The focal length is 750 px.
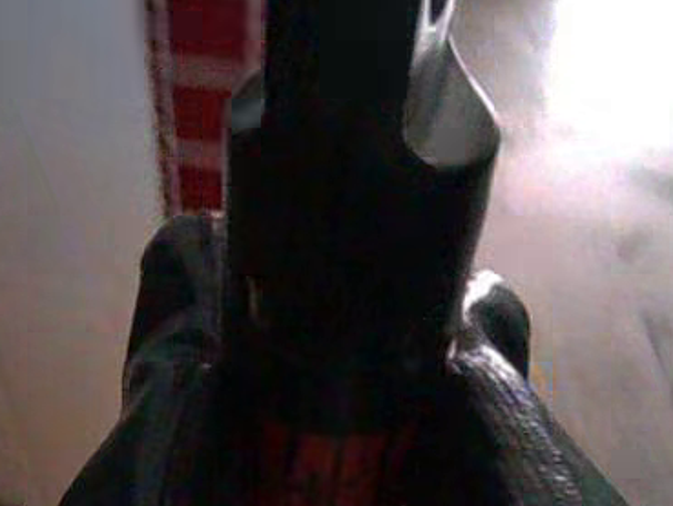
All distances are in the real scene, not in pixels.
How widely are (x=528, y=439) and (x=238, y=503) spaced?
0.04m

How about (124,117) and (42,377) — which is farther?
(42,377)

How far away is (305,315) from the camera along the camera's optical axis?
0.07 meters

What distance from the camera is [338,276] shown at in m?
0.07

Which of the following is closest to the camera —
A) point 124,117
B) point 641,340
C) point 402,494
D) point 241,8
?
point 402,494

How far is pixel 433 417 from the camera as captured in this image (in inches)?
3.06

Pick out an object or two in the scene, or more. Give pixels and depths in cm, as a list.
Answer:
- black end cap (362, 139): 6.0 cm

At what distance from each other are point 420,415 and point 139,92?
0.38m

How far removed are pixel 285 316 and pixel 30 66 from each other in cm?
41.0

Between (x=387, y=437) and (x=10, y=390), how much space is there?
65.7 cm

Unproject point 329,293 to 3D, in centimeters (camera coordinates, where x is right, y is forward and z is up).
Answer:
(-0.1, 6.6, -0.4)

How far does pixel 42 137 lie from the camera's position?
17.83 inches

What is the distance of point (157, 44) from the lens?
15.41 inches

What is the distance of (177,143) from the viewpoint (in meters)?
0.42

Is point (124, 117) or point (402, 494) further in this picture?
point (124, 117)

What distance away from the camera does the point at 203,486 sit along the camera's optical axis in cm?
6.6

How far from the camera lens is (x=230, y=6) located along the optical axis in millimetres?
370

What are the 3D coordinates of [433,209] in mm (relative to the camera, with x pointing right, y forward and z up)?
(8, 63, 4)
